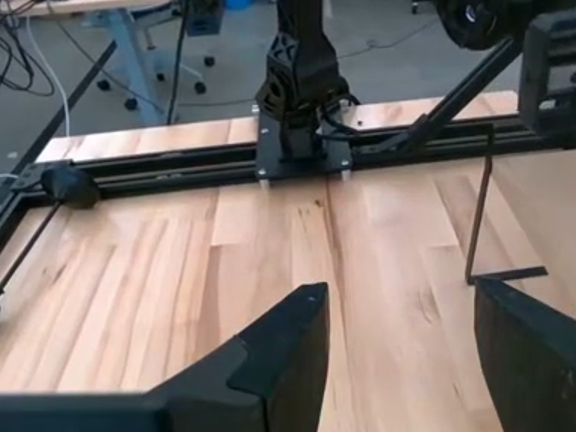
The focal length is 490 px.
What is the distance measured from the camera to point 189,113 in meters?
2.835

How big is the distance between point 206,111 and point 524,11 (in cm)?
263.7

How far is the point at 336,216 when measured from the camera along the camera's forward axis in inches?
23.07

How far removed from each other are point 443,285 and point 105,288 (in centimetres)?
35.5

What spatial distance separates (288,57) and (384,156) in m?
0.188

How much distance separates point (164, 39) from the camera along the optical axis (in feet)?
11.488

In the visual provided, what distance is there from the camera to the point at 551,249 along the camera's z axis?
11.73 inches

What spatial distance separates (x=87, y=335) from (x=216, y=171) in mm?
266

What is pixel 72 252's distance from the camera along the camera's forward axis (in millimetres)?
602

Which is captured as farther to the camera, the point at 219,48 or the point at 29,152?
the point at 219,48

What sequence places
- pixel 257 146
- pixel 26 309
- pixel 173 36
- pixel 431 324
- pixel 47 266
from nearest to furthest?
pixel 431 324, pixel 26 309, pixel 47 266, pixel 257 146, pixel 173 36

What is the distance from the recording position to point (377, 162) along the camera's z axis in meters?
0.651

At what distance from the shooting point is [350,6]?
158.91 inches

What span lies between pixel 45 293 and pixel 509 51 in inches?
23.16

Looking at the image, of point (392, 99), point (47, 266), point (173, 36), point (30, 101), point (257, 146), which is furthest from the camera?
point (173, 36)

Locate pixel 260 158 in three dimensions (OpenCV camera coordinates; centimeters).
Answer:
(-3.4, -7.7, 66.3)

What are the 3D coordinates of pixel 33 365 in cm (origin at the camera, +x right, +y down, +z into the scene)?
(-23.0, 13.7, 48.2)

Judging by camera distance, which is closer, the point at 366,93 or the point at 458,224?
the point at 458,224

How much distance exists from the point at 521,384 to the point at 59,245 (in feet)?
2.032

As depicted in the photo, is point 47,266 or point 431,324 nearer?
point 431,324

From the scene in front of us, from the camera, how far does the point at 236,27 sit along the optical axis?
3916mm

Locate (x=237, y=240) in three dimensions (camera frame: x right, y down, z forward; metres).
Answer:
(-0.055, 0.029, 0.577)

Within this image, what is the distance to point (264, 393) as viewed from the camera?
6.0cm
